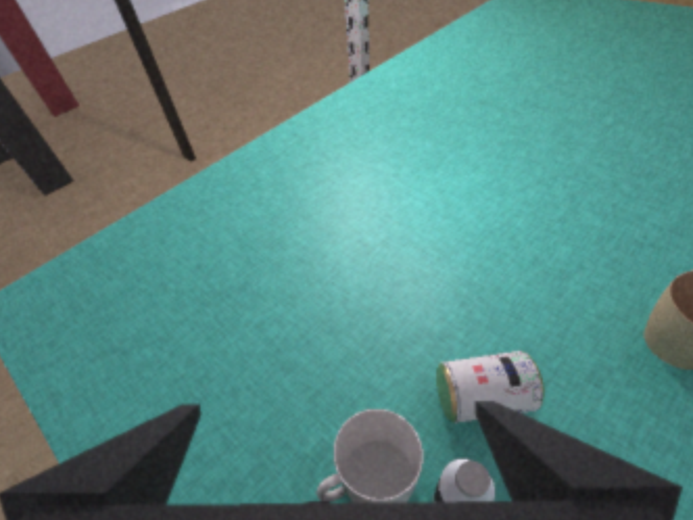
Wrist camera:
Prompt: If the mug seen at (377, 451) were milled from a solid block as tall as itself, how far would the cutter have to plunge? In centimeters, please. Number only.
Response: 9.2

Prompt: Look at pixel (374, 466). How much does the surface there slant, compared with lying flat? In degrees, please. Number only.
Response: 0

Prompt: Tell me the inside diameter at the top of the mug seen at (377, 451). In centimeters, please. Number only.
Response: 8.8

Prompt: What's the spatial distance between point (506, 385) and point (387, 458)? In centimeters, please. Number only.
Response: 16.8

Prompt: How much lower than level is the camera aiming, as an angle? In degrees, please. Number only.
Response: 46

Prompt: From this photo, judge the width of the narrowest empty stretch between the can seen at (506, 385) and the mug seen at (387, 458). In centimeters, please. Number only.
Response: 6.3

